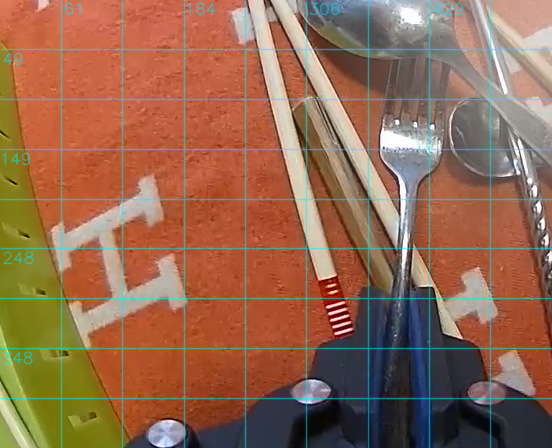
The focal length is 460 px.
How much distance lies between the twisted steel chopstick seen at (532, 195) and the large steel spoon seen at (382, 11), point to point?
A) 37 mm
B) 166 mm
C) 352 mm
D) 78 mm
D
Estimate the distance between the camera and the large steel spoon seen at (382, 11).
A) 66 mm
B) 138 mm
B
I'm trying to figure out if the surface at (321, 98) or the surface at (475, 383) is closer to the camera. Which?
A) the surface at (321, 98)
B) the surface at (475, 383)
B
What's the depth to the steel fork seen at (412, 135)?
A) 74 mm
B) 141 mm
B
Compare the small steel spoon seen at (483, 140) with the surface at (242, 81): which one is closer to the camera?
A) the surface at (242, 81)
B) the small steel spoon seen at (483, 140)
B
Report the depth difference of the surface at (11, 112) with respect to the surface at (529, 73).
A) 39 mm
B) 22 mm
B
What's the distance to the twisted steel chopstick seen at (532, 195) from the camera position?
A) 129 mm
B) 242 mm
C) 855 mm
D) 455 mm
A
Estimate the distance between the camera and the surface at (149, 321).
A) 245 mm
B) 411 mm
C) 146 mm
C
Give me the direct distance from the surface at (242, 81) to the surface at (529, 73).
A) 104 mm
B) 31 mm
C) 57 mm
A
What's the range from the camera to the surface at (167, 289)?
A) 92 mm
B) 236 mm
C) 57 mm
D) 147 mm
D
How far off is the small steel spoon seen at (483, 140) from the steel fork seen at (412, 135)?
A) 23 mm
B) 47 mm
A
